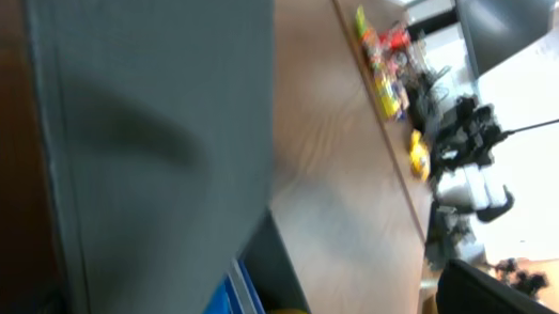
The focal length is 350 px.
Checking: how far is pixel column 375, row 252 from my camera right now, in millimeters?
Around 673 millimeters
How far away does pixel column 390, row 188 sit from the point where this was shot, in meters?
Around 0.869 meters
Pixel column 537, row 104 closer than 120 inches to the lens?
Yep
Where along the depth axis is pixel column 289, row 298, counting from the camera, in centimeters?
Around 27.3 centimeters
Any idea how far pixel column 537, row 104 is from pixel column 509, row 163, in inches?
Around 18.1 inches
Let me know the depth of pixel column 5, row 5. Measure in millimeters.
Around 218 millimeters
